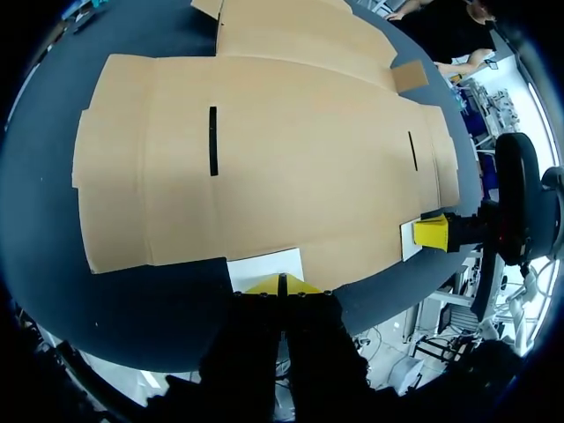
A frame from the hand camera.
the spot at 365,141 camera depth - 5.4in
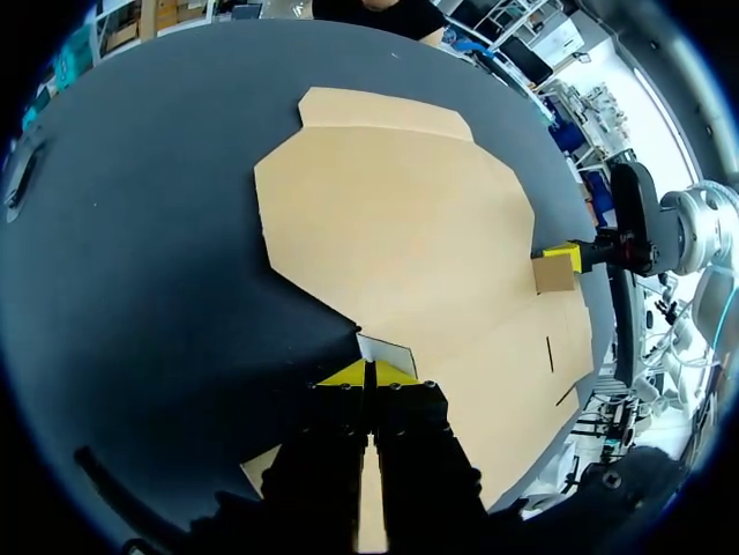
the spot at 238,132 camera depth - 4.9in
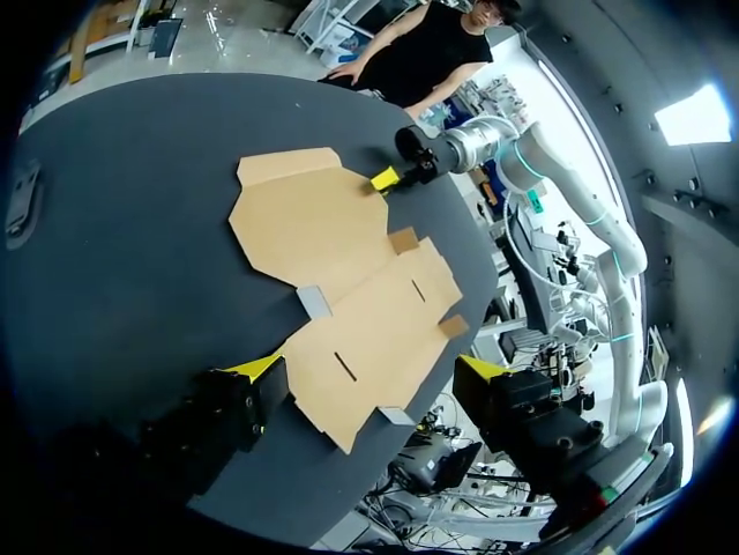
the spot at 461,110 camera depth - 136.7in
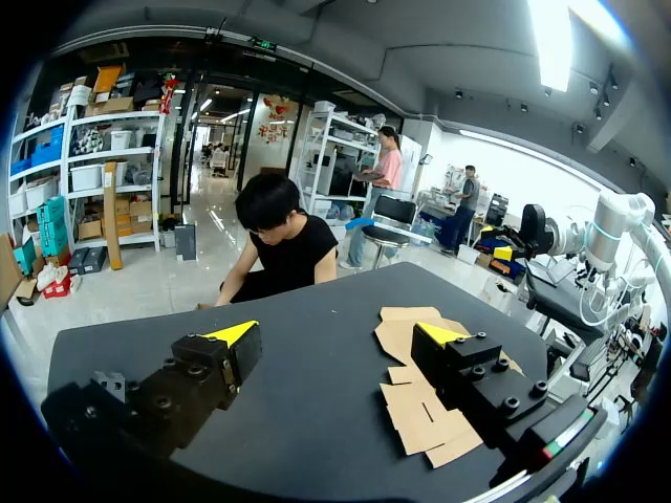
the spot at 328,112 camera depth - 102.1in
